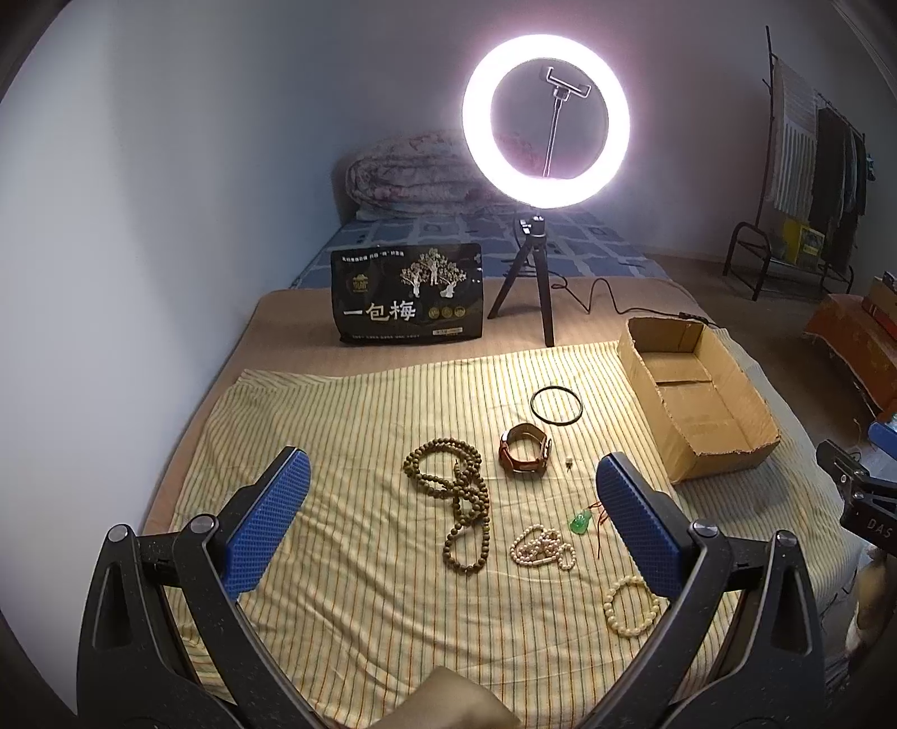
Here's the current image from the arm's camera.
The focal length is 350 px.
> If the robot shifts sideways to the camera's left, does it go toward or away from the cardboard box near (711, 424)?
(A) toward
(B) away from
B
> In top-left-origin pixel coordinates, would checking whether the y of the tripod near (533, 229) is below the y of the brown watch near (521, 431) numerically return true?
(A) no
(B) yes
B
